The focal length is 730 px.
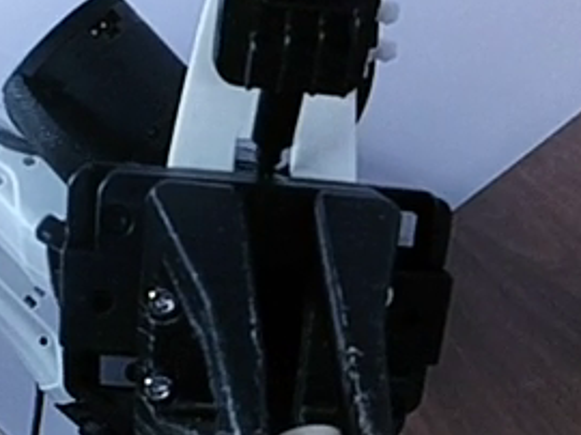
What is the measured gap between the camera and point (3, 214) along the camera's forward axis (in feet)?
1.061

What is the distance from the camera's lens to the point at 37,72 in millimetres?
233

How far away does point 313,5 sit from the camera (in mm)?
156

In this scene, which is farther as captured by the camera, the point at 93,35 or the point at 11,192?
the point at 11,192

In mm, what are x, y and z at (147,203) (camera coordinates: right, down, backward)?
(-32, -3, -162)

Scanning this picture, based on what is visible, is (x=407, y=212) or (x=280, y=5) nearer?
(x=280, y=5)

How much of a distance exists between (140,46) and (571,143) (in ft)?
1.603

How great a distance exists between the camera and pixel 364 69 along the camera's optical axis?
6.54 inches

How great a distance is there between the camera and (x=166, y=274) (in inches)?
6.09

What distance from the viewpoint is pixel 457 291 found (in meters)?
0.561

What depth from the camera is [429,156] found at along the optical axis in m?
0.697

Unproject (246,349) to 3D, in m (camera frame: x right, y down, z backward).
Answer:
(-0.007, 0.022, -0.122)

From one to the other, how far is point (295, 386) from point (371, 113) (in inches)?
20.67

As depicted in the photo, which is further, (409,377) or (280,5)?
(409,377)

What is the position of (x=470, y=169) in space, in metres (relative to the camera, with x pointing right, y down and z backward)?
(0.177, -0.048, -0.705)

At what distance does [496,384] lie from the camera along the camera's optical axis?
1.479ft

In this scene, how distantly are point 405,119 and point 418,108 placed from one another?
16 millimetres

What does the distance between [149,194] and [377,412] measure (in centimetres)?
7.4

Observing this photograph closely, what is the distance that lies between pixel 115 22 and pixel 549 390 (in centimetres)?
32.7

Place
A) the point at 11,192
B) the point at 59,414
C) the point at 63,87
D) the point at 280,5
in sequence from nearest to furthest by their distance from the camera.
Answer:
the point at 280,5, the point at 63,87, the point at 11,192, the point at 59,414

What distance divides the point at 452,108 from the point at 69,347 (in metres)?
0.566

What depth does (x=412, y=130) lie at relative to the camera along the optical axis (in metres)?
0.688

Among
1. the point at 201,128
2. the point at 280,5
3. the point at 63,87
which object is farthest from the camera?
the point at 63,87
